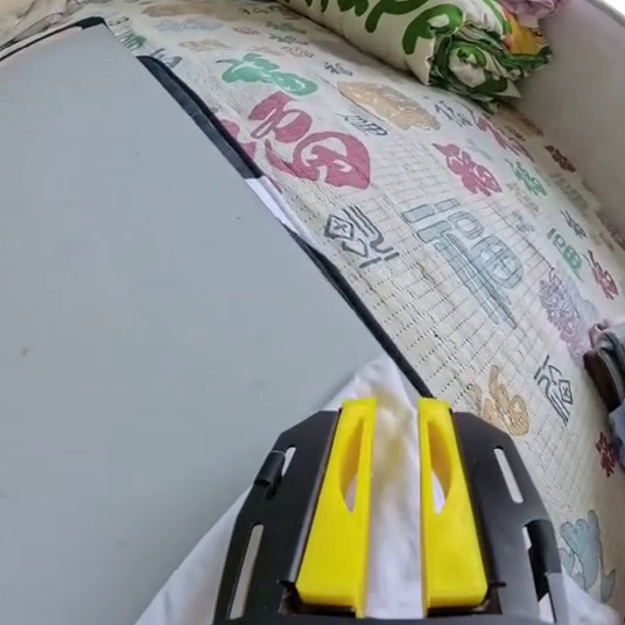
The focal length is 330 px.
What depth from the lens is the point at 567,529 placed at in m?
0.233

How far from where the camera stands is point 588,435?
0.318 m

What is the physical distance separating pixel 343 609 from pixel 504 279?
19.01 inches

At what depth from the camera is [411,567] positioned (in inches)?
6.98

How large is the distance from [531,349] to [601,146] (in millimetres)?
1273

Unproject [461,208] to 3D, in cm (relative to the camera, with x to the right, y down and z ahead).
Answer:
(23.0, -18.1, 49.5)

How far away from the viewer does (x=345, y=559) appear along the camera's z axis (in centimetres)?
5.7

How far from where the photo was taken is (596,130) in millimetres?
924

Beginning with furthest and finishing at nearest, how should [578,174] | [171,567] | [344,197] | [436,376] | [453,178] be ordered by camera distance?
[578,174], [453,178], [344,197], [436,376], [171,567]

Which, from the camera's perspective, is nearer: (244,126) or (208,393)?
(208,393)

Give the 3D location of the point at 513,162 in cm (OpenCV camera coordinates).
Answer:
(52.1, -45.6, 77.5)

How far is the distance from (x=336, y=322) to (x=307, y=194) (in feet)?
0.606

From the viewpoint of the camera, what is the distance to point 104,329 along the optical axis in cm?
23.4

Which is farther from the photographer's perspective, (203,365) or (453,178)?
(453,178)

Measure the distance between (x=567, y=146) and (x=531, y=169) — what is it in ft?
1.821

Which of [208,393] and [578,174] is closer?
[208,393]

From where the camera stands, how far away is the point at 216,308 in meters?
0.263

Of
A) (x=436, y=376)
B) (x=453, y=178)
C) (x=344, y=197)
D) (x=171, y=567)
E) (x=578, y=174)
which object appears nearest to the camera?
(x=171, y=567)

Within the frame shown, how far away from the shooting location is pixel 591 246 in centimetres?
70.1

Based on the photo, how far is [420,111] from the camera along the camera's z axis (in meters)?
0.716

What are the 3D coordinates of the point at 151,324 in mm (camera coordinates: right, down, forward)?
(-124, 4, 244)

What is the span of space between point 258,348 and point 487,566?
0.221 m

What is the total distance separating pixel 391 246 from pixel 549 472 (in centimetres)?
32.6
